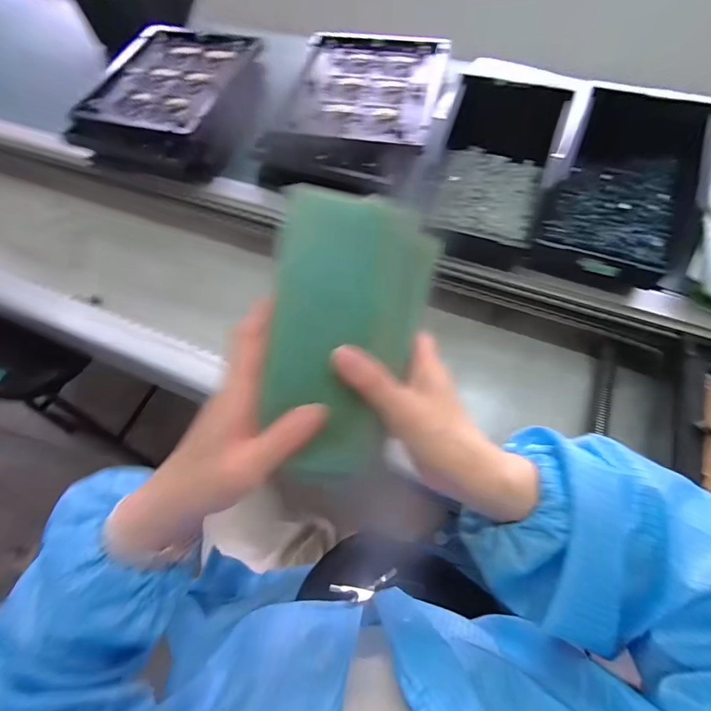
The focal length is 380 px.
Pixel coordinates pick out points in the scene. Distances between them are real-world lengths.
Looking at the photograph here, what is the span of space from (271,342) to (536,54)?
1096mm

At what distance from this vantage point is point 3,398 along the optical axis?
97.5cm

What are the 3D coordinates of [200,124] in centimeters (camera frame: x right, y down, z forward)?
(-24.0, -35.9, 58.7)

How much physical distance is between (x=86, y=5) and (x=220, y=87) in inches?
16.75

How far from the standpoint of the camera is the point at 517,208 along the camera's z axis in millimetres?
543

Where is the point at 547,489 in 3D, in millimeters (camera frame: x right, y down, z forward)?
(119, 83, 234)

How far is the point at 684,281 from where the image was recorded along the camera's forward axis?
1.501 feet

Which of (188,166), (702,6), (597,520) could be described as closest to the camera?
(597,520)

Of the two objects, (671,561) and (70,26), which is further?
(70,26)

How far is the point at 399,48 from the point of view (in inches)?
25.02

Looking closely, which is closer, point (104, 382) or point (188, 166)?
point (188, 166)

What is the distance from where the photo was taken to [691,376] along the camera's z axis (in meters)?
0.427

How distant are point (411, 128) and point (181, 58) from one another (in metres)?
0.466

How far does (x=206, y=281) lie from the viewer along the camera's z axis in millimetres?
809

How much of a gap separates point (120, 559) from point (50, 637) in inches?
2.64

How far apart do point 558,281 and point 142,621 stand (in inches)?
21.88

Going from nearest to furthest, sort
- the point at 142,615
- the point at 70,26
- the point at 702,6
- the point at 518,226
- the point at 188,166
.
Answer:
the point at 142,615, the point at 518,226, the point at 188,166, the point at 702,6, the point at 70,26

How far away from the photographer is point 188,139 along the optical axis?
577 mm

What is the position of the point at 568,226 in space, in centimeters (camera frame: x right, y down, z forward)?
(27.2, -16.5, 48.3)

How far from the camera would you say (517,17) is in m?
0.893

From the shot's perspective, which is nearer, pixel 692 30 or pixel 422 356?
pixel 422 356

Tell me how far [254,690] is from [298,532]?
0.375 metres

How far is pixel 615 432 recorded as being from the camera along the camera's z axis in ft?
1.790
